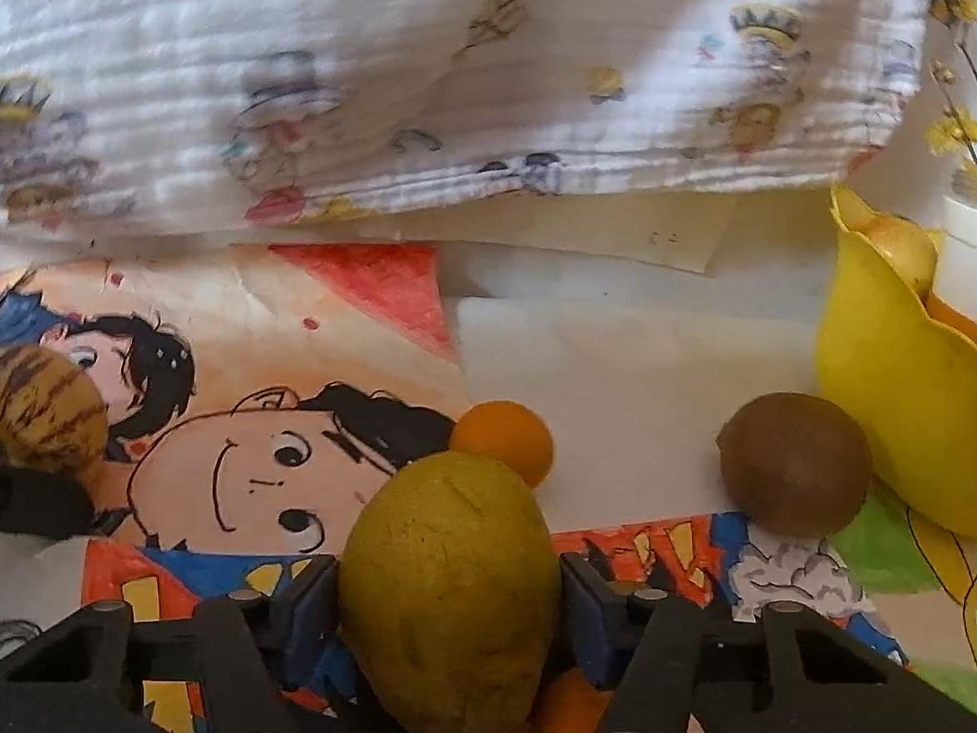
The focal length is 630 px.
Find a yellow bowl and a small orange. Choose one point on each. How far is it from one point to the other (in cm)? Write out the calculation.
Yellow bowl: pixel (971, 448), depth ≈ 18.5 cm
Small orange: pixel (507, 433), depth ≈ 19.6 cm
Offset in the image plane ≈ 19.2 cm
Depth offset = 19.6 - 18.5 = 1.1 cm
Distance = sqrt(offset in the image plane^2 + depth offset^2) = sqrt(19.2^2 + 1.1^2) = 19.2 cm
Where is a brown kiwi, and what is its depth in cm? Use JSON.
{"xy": [795, 460], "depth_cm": 19.9}
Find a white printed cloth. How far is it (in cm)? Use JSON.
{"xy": [66, 40], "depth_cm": 15.0}
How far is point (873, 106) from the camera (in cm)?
23.5
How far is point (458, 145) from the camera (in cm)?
23.2
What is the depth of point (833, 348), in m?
0.258
